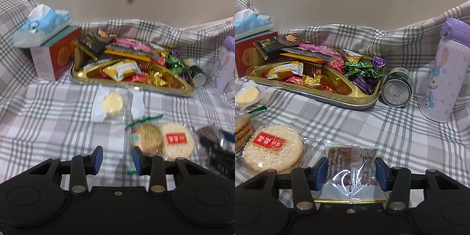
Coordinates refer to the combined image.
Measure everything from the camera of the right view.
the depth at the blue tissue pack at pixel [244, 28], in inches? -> 11.2 in
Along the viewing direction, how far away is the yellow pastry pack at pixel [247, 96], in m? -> 0.225 m
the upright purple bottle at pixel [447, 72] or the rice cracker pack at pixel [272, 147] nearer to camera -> The rice cracker pack
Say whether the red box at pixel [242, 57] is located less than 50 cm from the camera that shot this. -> Yes
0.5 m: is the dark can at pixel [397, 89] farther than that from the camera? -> No
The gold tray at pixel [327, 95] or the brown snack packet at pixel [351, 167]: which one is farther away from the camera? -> The gold tray
